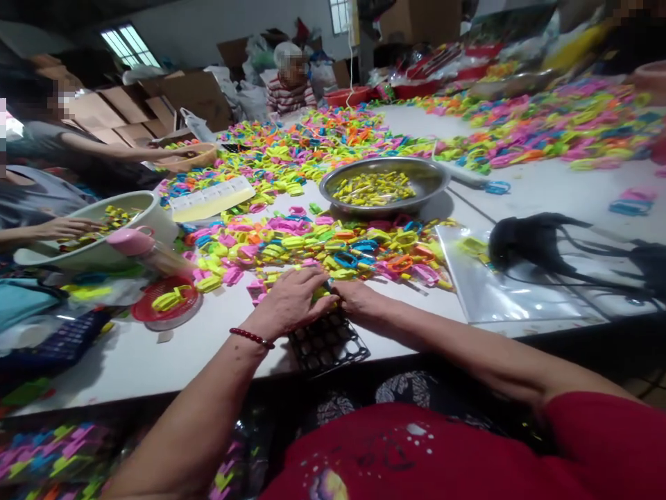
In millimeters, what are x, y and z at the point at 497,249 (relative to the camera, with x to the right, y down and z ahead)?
(318, -1, 433)

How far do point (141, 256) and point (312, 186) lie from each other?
629 millimetres

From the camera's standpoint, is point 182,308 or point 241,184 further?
point 241,184

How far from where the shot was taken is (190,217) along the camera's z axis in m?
0.783

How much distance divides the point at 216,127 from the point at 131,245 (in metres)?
2.977

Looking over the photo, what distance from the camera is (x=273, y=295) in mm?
312

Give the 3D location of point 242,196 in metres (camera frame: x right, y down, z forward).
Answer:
(-0.331, -0.259, 0.781)

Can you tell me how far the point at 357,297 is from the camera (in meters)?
0.381

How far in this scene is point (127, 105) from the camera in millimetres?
3150

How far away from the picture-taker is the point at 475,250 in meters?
0.484

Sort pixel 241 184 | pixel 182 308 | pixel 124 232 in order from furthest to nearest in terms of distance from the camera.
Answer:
pixel 241 184 → pixel 182 308 → pixel 124 232

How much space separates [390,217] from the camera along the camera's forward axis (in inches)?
23.03

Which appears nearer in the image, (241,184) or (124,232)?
(124,232)

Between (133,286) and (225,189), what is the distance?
0.535 m

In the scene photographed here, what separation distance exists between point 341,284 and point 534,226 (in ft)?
1.267

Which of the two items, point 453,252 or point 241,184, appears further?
point 241,184

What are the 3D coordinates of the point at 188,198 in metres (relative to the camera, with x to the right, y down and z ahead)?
(-0.554, -0.259, 0.816)

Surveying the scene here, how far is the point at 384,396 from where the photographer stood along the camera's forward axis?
0.412m

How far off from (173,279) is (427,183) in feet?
2.638

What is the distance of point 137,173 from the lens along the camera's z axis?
1262mm

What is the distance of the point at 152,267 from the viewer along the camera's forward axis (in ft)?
1.708

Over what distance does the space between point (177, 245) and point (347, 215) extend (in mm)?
520

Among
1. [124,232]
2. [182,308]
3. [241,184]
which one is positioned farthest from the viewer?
[241,184]
